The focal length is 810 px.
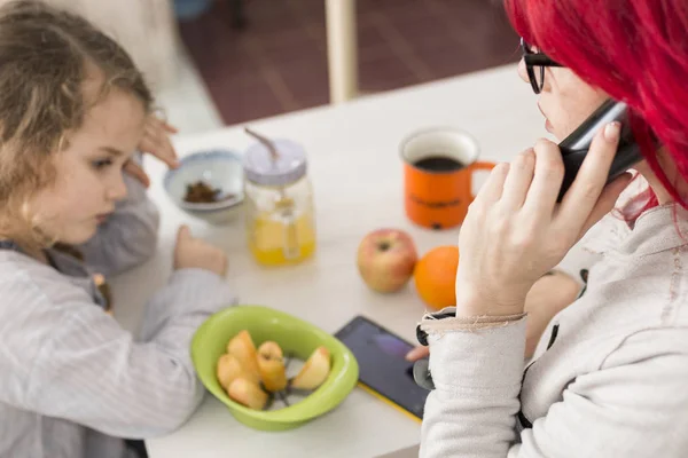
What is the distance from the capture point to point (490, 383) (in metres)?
0.80

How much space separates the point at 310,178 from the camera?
4.36 ft

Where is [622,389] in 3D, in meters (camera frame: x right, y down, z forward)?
(0.23, 0.14, 0.69)

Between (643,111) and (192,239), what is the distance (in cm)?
72

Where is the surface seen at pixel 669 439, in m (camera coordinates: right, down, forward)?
(0.27, 0.17, 0.67)

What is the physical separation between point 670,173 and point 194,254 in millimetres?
682

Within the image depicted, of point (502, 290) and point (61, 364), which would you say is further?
point (61, 364)

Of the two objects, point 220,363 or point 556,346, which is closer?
point 556,346

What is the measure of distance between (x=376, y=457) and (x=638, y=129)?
0.47 m

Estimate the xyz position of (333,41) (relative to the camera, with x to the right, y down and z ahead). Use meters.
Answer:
(-0.02, -0.42, 1.83)

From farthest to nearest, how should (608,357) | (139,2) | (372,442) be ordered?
(139,2), (372,442), (608,357)

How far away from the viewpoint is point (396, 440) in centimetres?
95

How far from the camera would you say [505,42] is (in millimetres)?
3074

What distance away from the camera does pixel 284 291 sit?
1.15 metres

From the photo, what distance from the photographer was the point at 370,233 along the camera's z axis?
3.84 feet

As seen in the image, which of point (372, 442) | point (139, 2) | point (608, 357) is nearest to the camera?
point (608, 357)

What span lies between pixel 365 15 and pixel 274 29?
0.37m

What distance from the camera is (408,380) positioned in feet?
3.31

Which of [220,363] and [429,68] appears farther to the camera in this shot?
[429,68]

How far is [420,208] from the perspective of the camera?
3.98 feet

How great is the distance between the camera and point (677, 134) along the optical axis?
26.0 inches

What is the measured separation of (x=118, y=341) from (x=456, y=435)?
0.44m

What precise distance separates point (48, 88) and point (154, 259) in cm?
33
